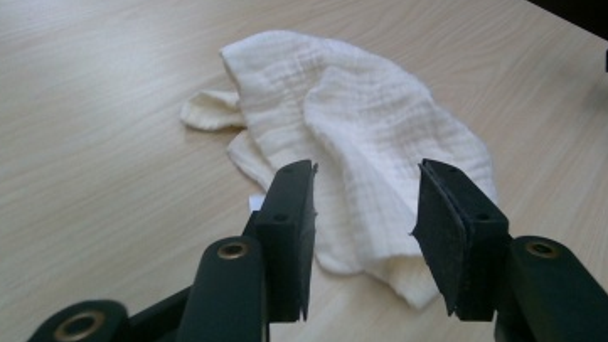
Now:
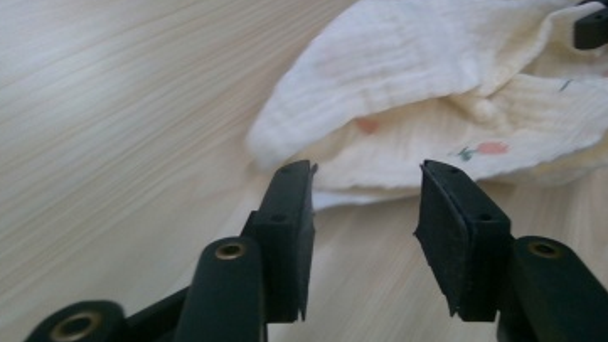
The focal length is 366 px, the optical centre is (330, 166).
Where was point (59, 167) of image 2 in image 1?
[231, 147]
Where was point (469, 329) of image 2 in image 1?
hidden
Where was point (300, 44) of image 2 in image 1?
hidden
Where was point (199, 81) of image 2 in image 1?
hidden
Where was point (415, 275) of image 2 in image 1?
hidden
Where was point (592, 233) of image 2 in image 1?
out of view
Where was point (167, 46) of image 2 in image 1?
hidden
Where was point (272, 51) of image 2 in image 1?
hidden
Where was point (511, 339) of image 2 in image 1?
on the gripper
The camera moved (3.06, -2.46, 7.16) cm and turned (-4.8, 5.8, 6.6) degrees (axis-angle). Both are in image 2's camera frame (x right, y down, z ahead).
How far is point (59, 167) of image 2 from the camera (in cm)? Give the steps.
Match in image 1: (231, 147)
Lens distortion: small
With the camera's turn undone = (231, 147) rotated by (4.8, -5.8, -6.6) degrees = (186, 129)
Parallax in x = 186 - 59 = 127 px
Pixels from centre = 186 - 330 = -144 px
Depth = (focal length × move right - pixels from centre × move ahead) / parallax = (366 × 3.06 - (-144) × 7.16) / 127 = (1119.96 - (-1031.04)) / 127 = 2151 / 127 = 16.9 cm
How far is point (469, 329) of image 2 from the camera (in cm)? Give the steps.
Match in image 1: hidden, so can't triangulate
Estimated depth ≈ 15.6 cm
